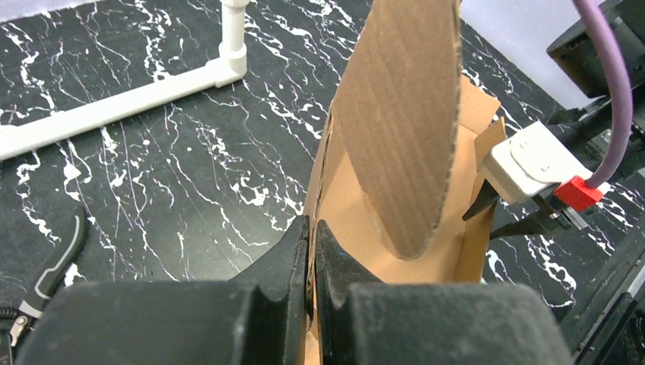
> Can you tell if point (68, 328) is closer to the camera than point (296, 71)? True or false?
true
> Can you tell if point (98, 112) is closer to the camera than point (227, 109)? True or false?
true
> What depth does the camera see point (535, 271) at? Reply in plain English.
Roughly 39.9 cm.
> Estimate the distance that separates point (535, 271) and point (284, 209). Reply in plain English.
~31.6 cm
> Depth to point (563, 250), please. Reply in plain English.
42.2 cm.
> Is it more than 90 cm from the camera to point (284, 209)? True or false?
false
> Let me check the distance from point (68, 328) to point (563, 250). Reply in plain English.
About 52.5 cm.
